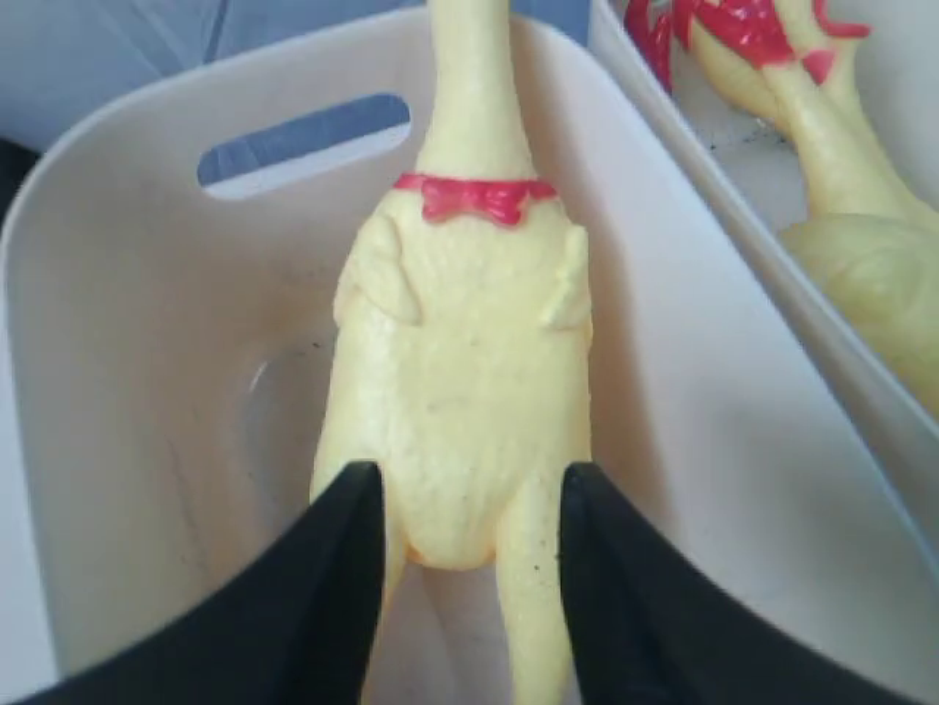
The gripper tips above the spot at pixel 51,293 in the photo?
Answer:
Nope.
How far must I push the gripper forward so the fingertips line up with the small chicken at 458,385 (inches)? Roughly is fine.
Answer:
Around 4 inches.
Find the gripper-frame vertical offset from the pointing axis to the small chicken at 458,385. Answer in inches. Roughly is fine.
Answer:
1 inch down.
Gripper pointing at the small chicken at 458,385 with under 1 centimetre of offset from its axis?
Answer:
Nope.
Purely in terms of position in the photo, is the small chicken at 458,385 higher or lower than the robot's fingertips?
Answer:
The small chicken at 458,385 is higher in the photo.
